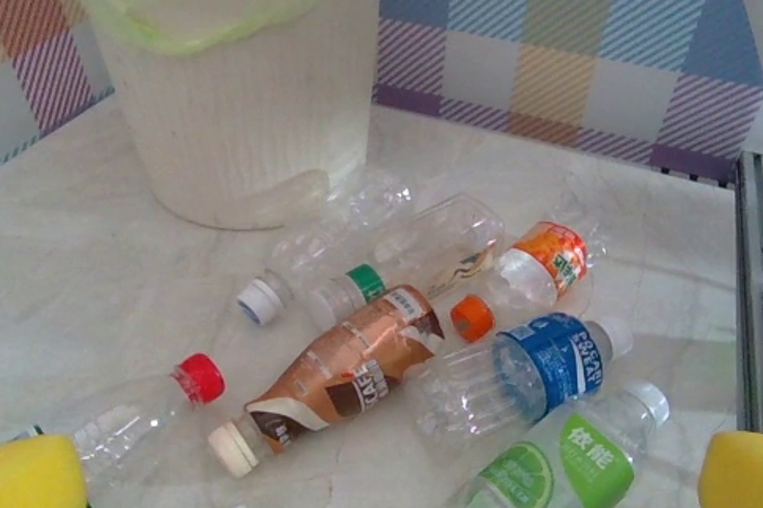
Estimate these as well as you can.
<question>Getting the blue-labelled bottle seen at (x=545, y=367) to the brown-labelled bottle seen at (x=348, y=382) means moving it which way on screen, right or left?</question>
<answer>Left</answer>
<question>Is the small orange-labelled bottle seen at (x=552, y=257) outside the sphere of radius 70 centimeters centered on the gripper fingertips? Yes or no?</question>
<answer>No</answer>
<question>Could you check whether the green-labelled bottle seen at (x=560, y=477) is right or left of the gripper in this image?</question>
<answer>Right</answer>
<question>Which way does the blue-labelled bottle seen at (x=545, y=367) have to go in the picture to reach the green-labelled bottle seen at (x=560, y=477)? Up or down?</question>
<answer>Down</answer>
